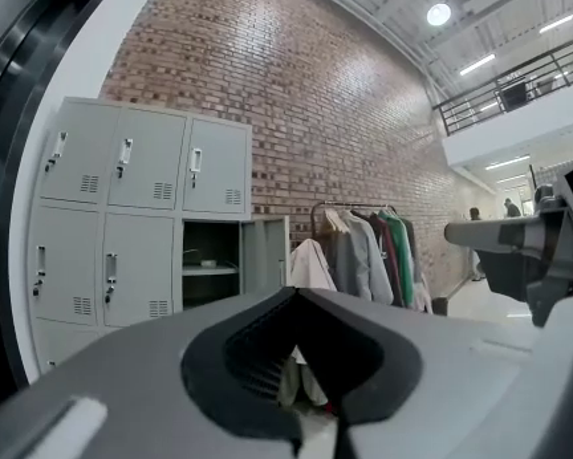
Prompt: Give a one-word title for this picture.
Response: Indoors

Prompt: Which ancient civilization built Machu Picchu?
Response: The Inca

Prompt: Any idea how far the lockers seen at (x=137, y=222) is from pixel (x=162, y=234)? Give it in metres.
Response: 0.10 m

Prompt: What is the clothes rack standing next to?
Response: The grey metal lockers

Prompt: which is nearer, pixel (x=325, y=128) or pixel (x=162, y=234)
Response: pixel (x=162, y=234)

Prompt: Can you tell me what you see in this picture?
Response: Your dark gripper is in front of a grey surface, with grey metal lockers, a rack of hanging clothes and a tall brick wall behind it.

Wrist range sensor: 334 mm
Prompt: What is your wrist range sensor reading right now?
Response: My wrist range sensor reads 334 mm.

